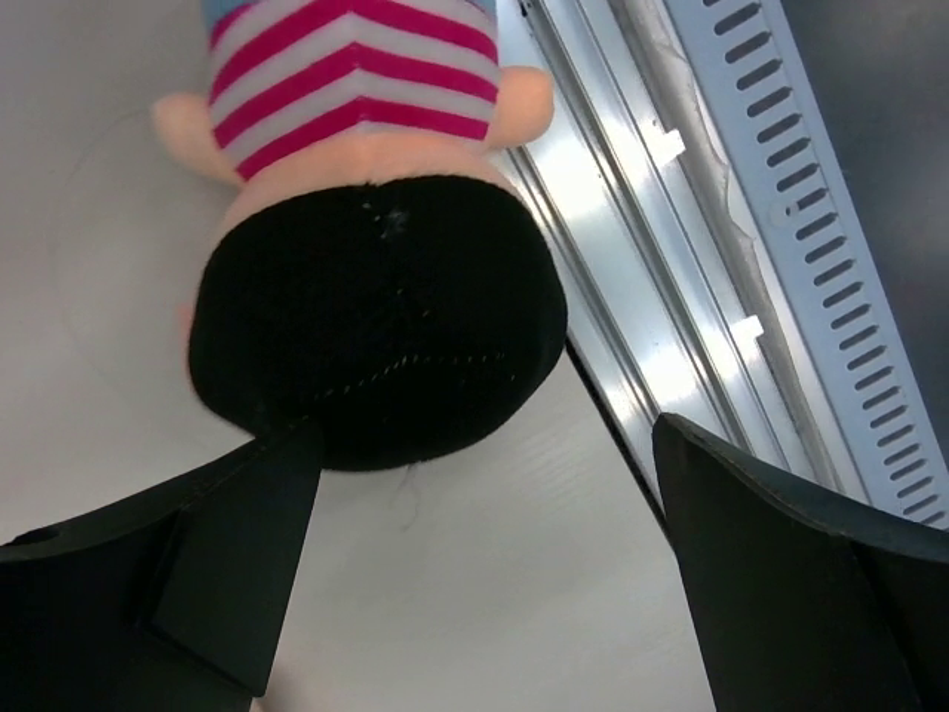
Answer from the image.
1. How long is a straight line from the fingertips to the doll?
4.2cm
